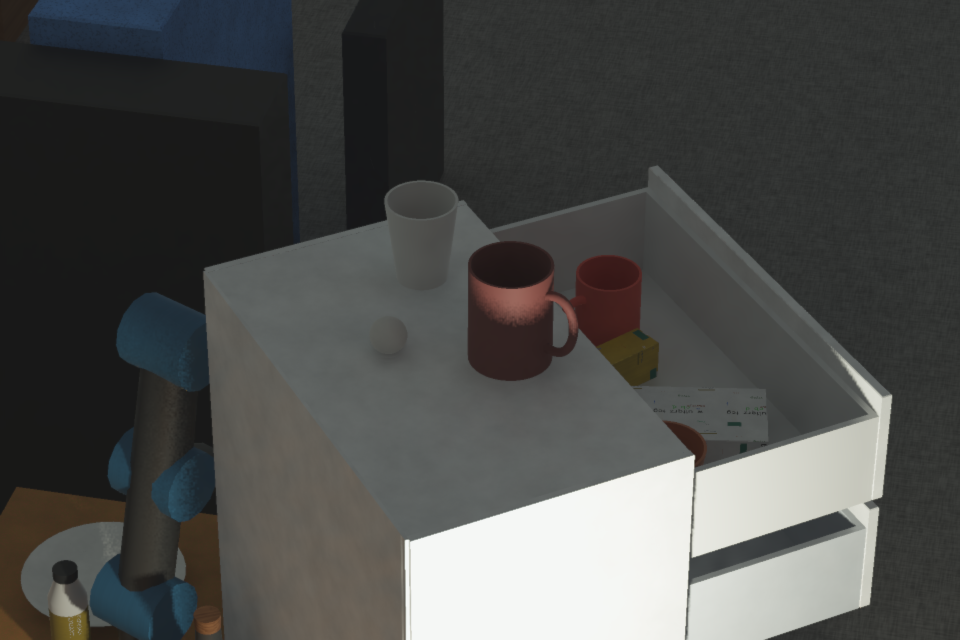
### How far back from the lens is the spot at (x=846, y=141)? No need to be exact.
6.3 m

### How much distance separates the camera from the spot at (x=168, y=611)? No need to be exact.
3.6 m

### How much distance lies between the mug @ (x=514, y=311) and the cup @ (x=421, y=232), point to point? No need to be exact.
0.2 m

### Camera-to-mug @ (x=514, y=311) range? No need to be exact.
3.1 m

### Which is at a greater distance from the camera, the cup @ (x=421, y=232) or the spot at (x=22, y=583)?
The spot at (x=22, y=583)

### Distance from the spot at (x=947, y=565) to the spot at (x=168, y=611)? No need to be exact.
2.0 m

